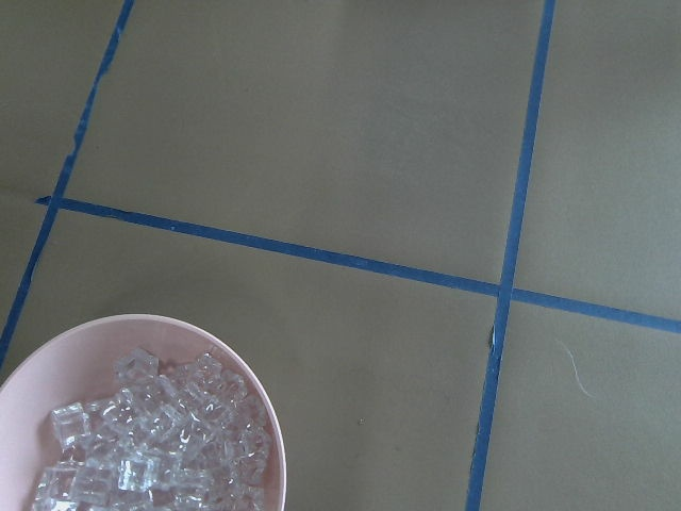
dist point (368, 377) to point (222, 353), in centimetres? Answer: Looks like 12.5 centimeters.
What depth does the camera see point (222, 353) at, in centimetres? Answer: 33.0 centimeters, roughly.
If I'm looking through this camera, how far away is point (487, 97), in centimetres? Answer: Roughly 44.4 centimeters from the viewpoint.
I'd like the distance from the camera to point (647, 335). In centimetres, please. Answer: Roughly 39.1 centimeters.
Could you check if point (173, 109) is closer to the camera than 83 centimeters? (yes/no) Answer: yes
